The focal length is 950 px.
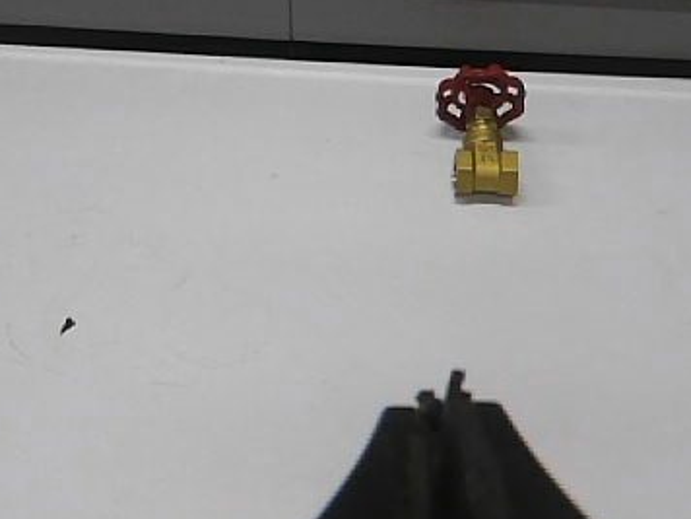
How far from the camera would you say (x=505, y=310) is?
1.496ft

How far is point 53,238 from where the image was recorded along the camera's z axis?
489mm

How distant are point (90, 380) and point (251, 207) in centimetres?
13.0

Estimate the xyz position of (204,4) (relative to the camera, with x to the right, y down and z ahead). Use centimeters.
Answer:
(-8.5, -15.5, 59.3)

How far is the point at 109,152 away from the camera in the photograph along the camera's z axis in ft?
1.768

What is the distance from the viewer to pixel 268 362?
0.432 meters

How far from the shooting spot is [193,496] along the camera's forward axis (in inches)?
15.07

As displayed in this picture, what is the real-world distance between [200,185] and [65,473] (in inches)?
7.16

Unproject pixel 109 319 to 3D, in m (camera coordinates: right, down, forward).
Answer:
(-0.107, 0.027, 0.450)

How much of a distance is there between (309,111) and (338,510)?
0.488 meters

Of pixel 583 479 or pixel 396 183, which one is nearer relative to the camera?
pixel 583 479

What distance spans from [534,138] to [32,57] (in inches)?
12.22

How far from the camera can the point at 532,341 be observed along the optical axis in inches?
17.39

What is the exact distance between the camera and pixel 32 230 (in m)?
0.493

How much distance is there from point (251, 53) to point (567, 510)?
55.8 cm

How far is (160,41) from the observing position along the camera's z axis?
615mm

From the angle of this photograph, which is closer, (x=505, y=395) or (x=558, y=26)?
(x=505, y=395)

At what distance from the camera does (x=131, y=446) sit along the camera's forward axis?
40.0 cm

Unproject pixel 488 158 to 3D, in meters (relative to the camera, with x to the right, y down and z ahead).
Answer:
(0.076, -0.054, 0.504)

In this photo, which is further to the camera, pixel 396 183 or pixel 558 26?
pixel 558 26

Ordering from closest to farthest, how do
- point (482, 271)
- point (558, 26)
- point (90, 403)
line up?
point (90, 403), point (482, 271), point (558, 26)

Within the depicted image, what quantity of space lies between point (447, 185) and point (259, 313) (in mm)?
136

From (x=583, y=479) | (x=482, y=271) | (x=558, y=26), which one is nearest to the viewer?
(x=583, y=479)
